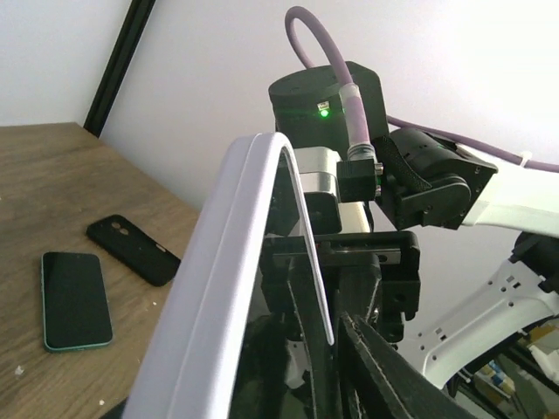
Q1. At what distance from the camera does the point at <429, 167> appear? (Unit: centimetres) Round it. Answer in a sentence.
A1. In this image, the depth of the point at <429, 167> is roughly 23 cm.

Q2. Let me know the depth of the point at <84, 196>. (Unit: centimetres) Round it. Answer in a sentence.
A2. The camera depth at the point at <84, 196> is 59 cm.

Q3. How much further from the lens than the point at <65, 352> is the point at <472, 249>? (Unit: centimetres) Round it. Answer in a sentence.
A3. Subtracting the depth of the point at <65, 352> from that of the point at <472, 249> gives 32 cm.

Q4. The point at <417, 287> — depth? (Unit: centimetres) Round it. Answer in a sentence.
A4. The camera is separated from the point at <417, 287> by 19 cm.

Q5. Looking at this photo, what's the depth of the point at <403, 91>? (Unit: centimetres) Round it. Answer in a sentence.
A5. The point at <403, 91> appears at a camera distance of 64 cm.

Q6. how far is the point at <65, 352> from the point at <403, 91> in real life
(Unit: centimetres) Round it. Answer in a sentence.
A6. As the crow flies, the point at <403, 91> to the point at <65, 352> is 66 cm.

